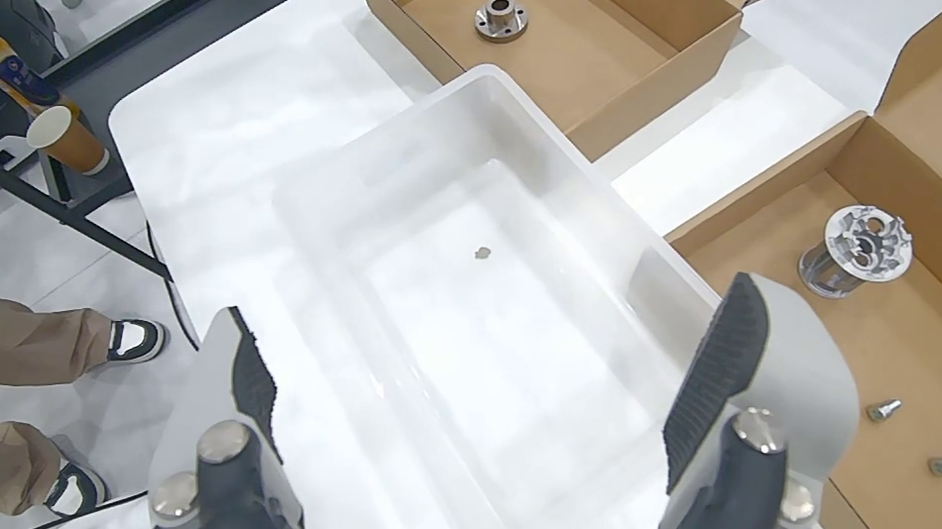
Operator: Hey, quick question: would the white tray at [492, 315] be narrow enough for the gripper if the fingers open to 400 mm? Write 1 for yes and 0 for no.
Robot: 1
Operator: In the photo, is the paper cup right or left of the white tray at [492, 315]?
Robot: left
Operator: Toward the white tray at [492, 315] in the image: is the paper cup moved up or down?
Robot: down
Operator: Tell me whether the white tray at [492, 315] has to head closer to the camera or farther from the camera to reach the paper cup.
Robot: farther
